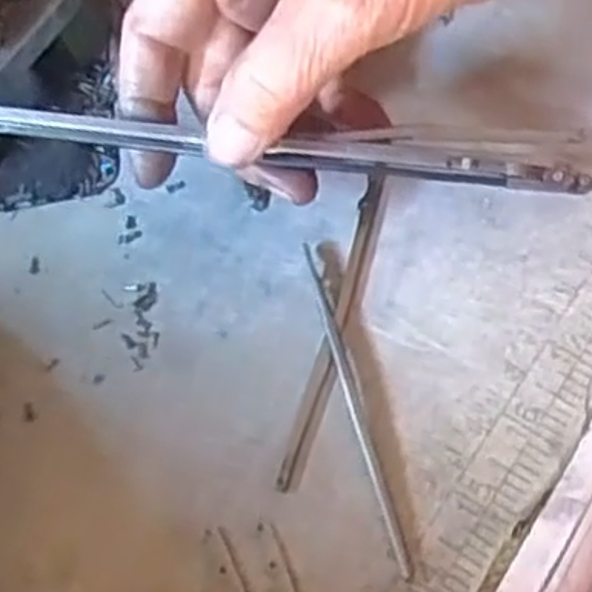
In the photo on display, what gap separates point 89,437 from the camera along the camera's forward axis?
0.899 ft

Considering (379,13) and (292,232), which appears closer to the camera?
(379,13)

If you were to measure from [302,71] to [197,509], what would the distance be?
11.9 cm

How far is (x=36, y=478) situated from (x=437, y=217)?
0.446 feet

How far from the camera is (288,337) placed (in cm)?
27.6

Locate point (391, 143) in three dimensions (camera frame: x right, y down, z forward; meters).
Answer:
(0.027, -0.043, 0.268)

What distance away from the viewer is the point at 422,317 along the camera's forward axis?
0.896ft

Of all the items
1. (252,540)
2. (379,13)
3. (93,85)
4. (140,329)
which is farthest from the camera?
(93,85)

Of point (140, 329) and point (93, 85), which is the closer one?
point (140, 329)

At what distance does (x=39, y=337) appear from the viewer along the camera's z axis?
28.6cm

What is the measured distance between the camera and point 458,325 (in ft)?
0.89

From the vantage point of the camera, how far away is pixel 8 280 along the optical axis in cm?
29.4

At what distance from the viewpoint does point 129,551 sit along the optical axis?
0.857ft

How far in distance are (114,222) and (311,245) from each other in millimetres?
61

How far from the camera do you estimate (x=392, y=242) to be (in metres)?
0.28

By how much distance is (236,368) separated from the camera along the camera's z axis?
275 millimetres

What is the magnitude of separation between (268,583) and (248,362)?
6.1cm

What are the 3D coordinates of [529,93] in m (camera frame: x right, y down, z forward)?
(0.074, -0.065, 0.295)

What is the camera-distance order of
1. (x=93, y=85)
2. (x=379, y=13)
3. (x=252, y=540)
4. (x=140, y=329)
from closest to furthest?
(x=379, y=13) → (x=252, y=540) → (x=140, y=329) → (x=93, y=85)

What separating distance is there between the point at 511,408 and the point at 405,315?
0.04 metres

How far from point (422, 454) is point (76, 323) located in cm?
10.8

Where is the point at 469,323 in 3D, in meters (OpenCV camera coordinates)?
(0.050, 0.008, 0.270)
